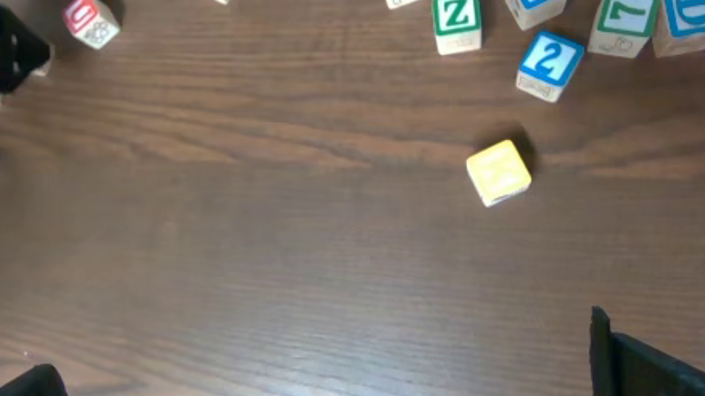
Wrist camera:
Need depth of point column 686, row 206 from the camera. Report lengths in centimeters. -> 33.6 centimeters
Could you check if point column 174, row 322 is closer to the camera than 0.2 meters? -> No
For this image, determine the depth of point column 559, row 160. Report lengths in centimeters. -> 35.6 centimeters
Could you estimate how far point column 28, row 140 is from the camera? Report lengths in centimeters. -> 45.8 centimeters
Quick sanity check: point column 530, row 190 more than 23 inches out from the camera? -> No
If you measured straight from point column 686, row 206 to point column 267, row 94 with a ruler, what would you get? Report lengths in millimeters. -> 296 millimeters
